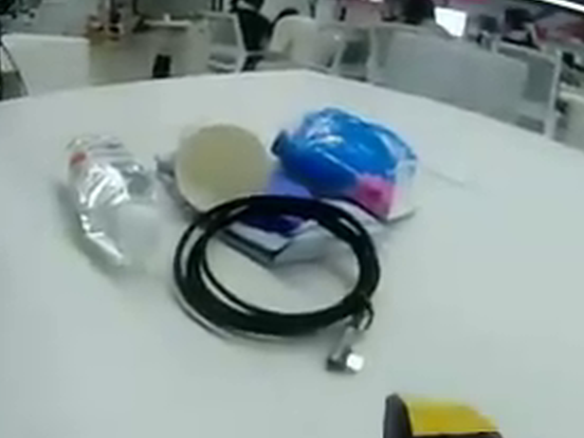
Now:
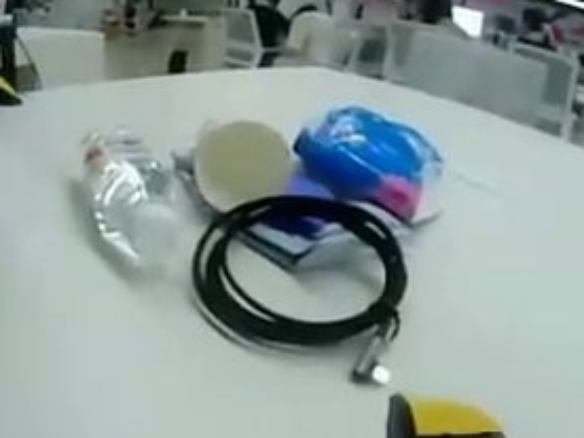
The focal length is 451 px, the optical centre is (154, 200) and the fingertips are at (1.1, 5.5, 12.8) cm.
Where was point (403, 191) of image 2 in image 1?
[377, 189]
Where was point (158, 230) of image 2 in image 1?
[141, 230]
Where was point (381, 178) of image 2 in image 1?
[357, 177]
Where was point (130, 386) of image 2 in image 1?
[115, 377]
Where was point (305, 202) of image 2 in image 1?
[283, 200]
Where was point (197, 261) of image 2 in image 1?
[178, 258]
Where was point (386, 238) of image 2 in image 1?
[360, 234]
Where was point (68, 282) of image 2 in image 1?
[55, 281]
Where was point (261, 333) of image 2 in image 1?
[239, 325]
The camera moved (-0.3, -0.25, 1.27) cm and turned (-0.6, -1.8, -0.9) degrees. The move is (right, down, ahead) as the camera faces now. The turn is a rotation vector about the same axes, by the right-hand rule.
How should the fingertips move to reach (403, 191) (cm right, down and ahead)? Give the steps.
In image 1: (377, 189)
Lens distortion: too large to triangulate
Depth by eye ≈ 30.8 cm
Right of the camera ≈ 19.0 cm
Down from the camera ≈ -0.7 cm
From the fingertips = (right, down, depth) − fingertips = (19.0, -0.7, 30.8) − (1.1, 5.5, 12.8) = (17.9, -6.2, 18.0) cm
Between the fingers? no
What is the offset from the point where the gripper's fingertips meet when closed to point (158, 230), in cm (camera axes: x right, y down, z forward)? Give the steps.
In image 1: (141, 230)
Lens distortion: small
Corrected for the turn = (141, 230) rotated by (0.6, 1.8, 0.9) degrees = (155, 225)
Shift in y = 225 − 230 = -5 px, too small to triangulate
Depth by eye ≈ 26.1 cm
Right of the camera = (x − centre x) × depth / focal length = (158 − 154) × 26.1 / 451 = 0.2 cm
Down from the camera = (y − centre y) × depth / focal length = (230 − 200) × 26.1 / 451 = 1.7 cm
From the fingertips = (right, down, depth) − fingertips = (0.2, 1.7, 26.1) − (1.1, 5.5, 12.8) = (-0.9, -3.8, 13.3) cm
Between the fingers? no
